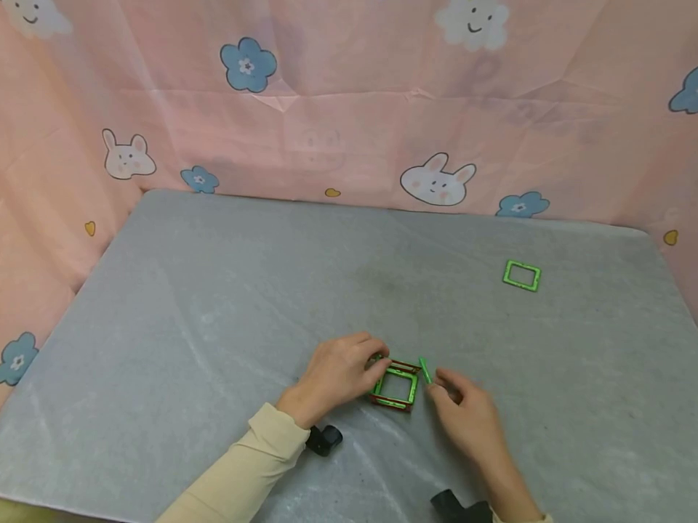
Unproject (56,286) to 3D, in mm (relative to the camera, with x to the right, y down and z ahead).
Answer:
(-474, 45, 530)

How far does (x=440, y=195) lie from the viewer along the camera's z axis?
67.5 cm

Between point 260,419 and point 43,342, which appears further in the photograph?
point 43,342

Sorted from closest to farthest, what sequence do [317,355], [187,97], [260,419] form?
[260,419], [317,355], [187,97]

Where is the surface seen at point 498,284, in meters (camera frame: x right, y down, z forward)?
(0.252, 0.043, 0.623)

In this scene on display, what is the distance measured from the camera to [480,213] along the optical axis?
702 millimetres

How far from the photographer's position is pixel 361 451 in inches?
18.01

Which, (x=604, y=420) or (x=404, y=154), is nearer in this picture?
(x=604, y=420)

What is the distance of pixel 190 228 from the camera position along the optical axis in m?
0.667

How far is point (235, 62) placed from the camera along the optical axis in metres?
0.515

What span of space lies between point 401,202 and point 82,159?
22.64 inches

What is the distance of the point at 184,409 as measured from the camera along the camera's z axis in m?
0.477

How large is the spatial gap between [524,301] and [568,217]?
23.0 centimetres

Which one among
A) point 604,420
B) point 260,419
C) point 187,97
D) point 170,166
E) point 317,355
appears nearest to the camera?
point 260,419

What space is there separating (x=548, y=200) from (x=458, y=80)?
301mm

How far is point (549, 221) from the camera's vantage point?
0.707m

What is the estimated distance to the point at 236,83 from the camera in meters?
0.537

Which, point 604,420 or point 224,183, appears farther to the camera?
point 224,183

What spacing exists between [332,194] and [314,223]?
7.1cm

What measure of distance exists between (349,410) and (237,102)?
0.552m

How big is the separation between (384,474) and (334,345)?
0.189 m

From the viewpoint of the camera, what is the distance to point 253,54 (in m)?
0.504

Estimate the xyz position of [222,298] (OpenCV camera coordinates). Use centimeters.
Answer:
(-21.5, 7.1, 58.0)
